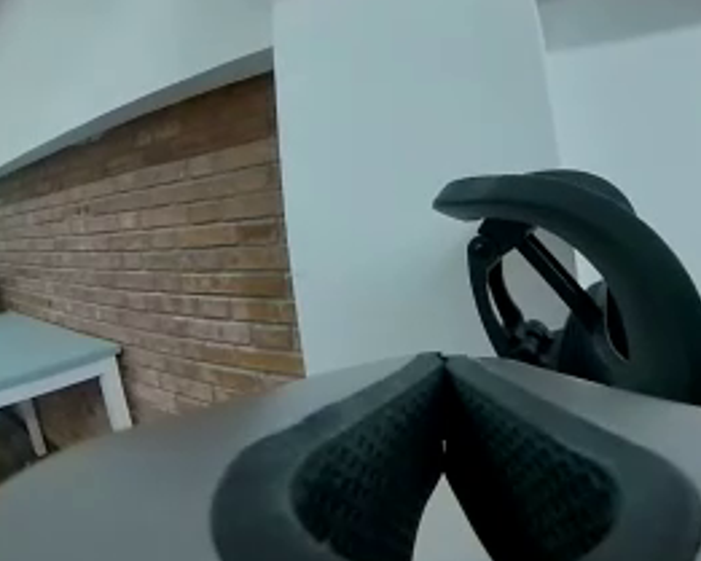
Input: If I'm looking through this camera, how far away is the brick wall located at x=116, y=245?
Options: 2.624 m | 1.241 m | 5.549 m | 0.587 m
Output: 1.241 m
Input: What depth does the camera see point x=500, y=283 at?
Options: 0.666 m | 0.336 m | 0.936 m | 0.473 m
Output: 0.336 m
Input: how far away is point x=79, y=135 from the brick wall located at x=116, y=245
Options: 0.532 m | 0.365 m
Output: 0.365 m
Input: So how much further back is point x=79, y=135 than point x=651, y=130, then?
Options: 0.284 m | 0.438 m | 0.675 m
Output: 0.675 m
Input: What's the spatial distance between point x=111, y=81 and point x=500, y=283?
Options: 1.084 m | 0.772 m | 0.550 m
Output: 1.084 m
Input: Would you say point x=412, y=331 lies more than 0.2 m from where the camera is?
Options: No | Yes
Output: Yes
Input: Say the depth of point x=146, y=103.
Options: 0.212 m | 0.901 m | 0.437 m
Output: 0.901 m
